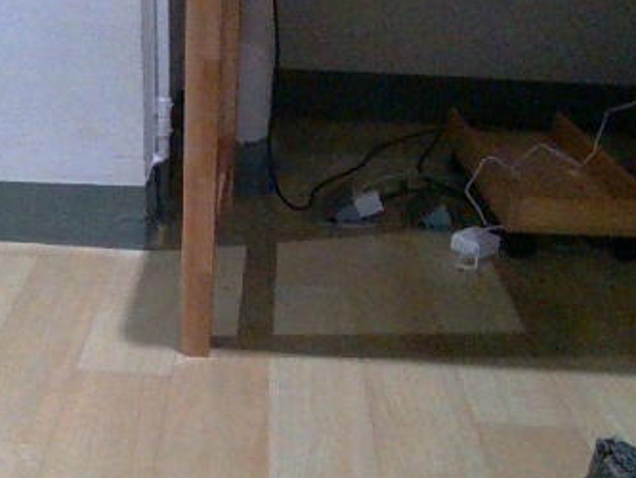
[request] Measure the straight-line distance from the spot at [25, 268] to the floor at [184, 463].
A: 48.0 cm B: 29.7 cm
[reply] A
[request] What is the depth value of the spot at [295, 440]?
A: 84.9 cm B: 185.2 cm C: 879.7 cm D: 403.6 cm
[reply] A
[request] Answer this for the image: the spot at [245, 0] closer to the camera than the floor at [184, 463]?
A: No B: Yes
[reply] A
